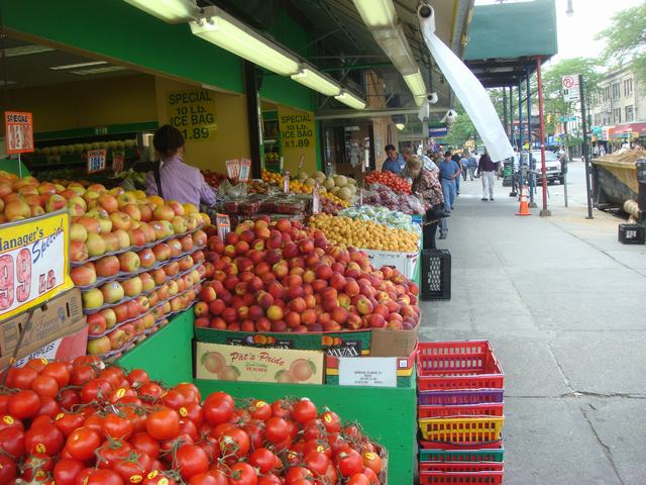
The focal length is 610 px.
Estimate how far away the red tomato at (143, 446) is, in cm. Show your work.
Edge pixels: (130, 438), (160, 453)
Physical size ~ 9.9 cm
Apparent size = sqrt((160 - 130)**2 + (453 - 438)**2) = 34 px
Depth = focal length * physical size / apparent size = 610 * 9.9 / 34 = 177.6 cm
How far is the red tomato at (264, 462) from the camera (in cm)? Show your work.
Edge pixels: (254, 450), (273, 469)
Physical size ~ 8.8 cm
Apparent size = sqrt((273 - 254)**2 + (469 - 450)**2) = 27 px
Depth = focal length * physical size / apparent size = 610 * 8.8 / 27 = 198.8 cm
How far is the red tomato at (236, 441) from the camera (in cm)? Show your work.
Edge pixels: (219, 441), (251, 441)
Physical size ~ 10.4 cm
Apparent size = 251 - 219 = 32 px
Depth = focal length * physical size / apparent size = 610 * 10.4 / 32 = 198.2 cm
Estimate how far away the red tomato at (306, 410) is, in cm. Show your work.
Edge pixels: (291, 413), (317, 413)
Physical size ~ 10.4 cm
Apparent size = 317 - 291 = 26 px
Depth = focal length * physical size / apparent size = 610 * 10.4 / 26 = 244.0 cm
